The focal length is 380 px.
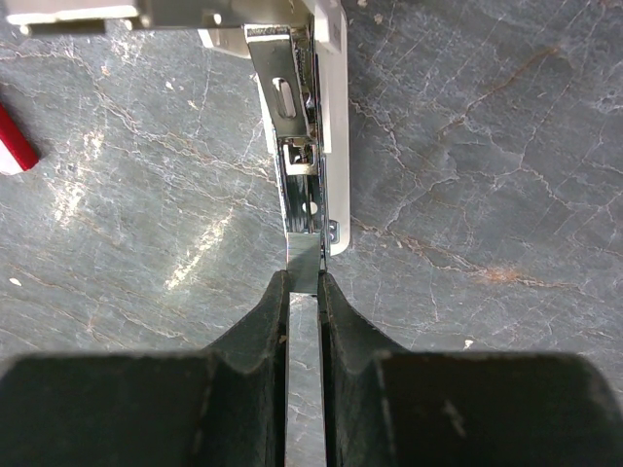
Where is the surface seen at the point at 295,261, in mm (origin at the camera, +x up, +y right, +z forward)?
(-10, -5, 141)

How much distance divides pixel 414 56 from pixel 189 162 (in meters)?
0.101

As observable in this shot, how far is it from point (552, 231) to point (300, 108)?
4.93 inches

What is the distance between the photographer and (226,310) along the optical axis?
233mm

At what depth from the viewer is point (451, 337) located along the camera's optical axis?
0.218m

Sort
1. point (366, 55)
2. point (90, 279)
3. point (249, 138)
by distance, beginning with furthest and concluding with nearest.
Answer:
point (90, 279) → point (249, 138) → point (366, 55)

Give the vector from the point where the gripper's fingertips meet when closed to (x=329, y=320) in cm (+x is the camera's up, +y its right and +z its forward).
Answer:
(-0.4, 0.7, -5.3)

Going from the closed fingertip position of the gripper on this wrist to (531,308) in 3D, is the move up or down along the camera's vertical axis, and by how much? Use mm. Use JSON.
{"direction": "down", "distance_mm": 20}

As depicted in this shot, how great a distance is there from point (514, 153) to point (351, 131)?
2.45 inches

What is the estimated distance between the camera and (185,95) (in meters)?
0.148

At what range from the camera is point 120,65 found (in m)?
0.144

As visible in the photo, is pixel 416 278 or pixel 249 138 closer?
pixel 249 138

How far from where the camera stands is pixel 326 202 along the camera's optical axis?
13.6cm

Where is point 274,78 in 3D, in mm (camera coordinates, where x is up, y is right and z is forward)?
(40, -9, 97)

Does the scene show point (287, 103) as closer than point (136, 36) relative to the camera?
Yes

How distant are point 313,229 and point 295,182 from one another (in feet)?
0.062

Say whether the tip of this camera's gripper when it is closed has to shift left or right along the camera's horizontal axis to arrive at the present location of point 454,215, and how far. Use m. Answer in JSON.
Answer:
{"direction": "right", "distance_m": 0.065}

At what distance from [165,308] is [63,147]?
0.114 metres

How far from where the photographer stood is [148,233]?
0.201 m

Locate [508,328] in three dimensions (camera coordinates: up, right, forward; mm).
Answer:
(-52, 109, 207)

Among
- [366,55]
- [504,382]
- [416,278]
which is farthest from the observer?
[416,278]

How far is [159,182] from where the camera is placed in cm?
17.8

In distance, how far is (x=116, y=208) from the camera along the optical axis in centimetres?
19.3

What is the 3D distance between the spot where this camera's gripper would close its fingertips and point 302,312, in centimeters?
8.0

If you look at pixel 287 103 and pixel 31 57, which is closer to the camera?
pixel 287 103

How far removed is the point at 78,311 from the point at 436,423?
0.288 m

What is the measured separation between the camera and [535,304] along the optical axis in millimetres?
192
